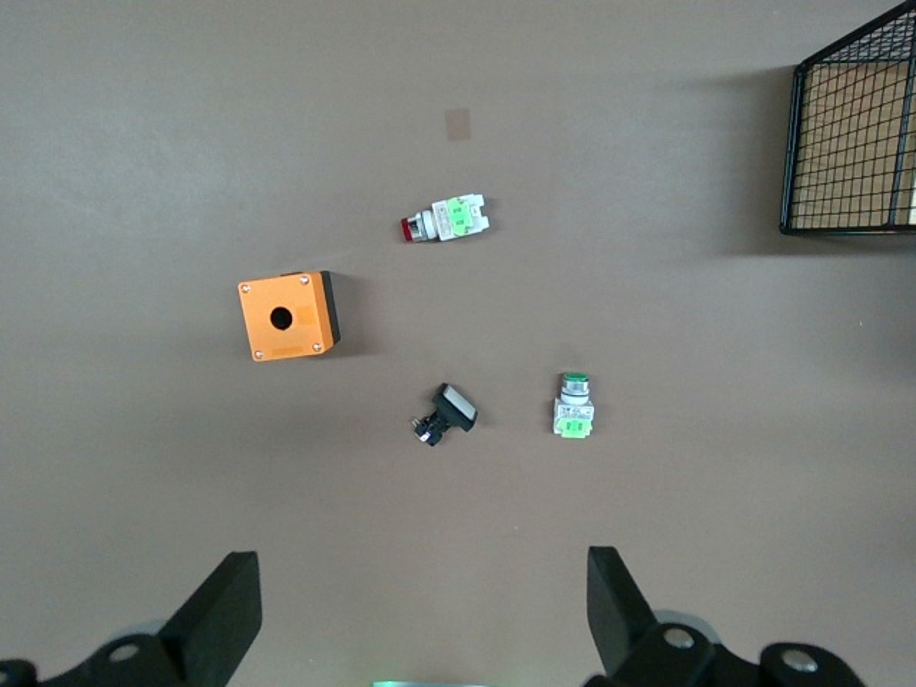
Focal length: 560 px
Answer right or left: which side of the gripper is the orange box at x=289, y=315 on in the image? left
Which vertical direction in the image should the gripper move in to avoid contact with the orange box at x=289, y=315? down
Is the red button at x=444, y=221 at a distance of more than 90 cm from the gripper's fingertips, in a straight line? no
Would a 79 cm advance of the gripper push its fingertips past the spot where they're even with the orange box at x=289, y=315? yes
